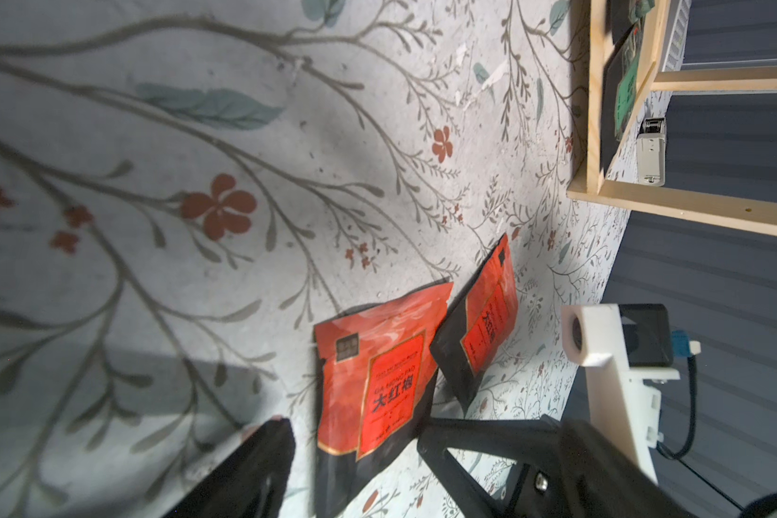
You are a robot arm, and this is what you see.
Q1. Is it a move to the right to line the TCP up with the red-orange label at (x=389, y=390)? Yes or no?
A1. No.

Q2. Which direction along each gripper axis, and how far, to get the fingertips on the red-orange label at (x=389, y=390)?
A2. 15mm to the left, 30mm down, 42mm forward.

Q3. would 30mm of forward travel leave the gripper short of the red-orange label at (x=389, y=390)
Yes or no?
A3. Yes.

